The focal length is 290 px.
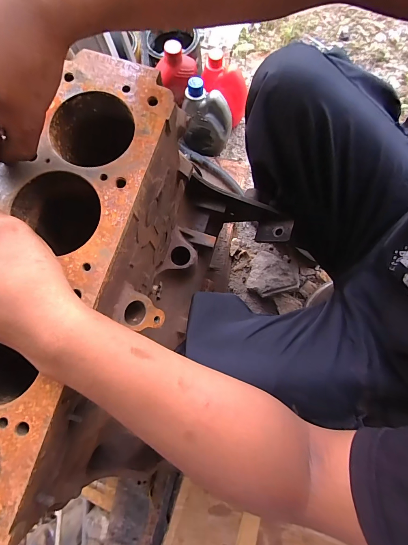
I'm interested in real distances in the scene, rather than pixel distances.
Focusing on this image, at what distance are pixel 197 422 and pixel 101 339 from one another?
0.297 feet

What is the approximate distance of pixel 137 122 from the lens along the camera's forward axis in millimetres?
272

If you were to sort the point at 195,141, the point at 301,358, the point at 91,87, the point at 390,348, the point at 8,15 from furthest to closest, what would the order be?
the point at 195,141 → the point at 390,348 → the point at 301,358 → the point at 91,87 → the point at 8,15

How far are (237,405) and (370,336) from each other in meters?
0.249

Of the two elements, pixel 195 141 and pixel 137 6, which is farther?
pixel 195 141

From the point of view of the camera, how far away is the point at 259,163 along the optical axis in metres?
0.428

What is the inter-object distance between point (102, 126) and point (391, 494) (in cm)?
40.0

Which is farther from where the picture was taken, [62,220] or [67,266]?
[62,220]

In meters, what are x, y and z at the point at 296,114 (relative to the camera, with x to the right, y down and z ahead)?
(0.118, -0.201, 0.369)

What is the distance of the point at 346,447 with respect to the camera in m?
0.224

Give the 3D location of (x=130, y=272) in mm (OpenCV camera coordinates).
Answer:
(-80, 0, 316)

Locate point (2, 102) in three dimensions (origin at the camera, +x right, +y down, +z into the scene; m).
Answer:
(-0.133, -0.112, 0.191)

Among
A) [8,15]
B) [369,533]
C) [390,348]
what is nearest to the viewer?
[8,15]

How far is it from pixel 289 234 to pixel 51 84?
0.405 metres

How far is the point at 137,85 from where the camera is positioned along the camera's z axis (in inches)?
10.99

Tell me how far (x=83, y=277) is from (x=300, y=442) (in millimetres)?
224

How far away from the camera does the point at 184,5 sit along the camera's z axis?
22.0cm

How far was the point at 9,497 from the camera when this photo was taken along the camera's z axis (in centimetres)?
21.1

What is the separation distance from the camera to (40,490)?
9.46 inches

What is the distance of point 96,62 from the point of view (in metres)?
0.281

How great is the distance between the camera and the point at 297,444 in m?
0.233

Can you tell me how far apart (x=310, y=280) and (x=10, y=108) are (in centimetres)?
70.4

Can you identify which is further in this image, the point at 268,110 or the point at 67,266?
the point at 268,110
